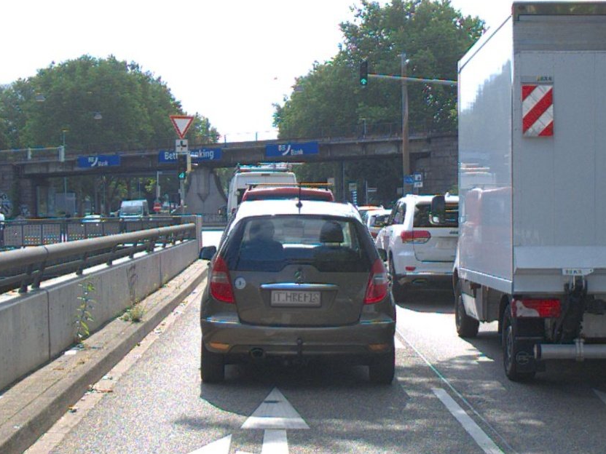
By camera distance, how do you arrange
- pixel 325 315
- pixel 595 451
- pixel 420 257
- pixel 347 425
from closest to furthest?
1. pixel 595 451
2. pixel 347 425
3. pixel 325 315
4. pixel 420 257

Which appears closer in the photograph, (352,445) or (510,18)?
(352,445)

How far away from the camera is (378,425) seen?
8401 millimetres

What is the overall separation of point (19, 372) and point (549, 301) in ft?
14.4

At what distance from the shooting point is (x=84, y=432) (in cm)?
803

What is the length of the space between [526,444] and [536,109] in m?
2.99

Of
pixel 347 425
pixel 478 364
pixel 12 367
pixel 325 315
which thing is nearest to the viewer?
pixel 347 425

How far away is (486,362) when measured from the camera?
471 inches

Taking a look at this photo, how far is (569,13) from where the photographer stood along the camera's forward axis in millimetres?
9764

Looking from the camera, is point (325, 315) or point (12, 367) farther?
point (325, 315)

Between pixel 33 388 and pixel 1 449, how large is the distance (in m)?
2.22

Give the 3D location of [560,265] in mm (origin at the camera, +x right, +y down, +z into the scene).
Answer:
(2102, 297, 9603)

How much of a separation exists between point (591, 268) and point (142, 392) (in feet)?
12.6

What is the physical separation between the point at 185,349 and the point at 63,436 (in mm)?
4942

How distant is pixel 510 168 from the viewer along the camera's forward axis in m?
9.95

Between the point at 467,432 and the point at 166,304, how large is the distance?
9.33 m

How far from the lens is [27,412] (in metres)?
8.17

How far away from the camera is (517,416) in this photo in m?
8.97

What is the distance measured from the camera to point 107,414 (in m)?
8.89

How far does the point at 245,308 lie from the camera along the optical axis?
402 inches

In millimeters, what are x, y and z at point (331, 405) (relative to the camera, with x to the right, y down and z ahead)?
(220, 1331, 9207)

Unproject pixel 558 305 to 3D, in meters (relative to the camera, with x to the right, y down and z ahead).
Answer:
(2.11, 0.62, 9.72)

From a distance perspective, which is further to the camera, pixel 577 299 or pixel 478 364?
pixel 478 364
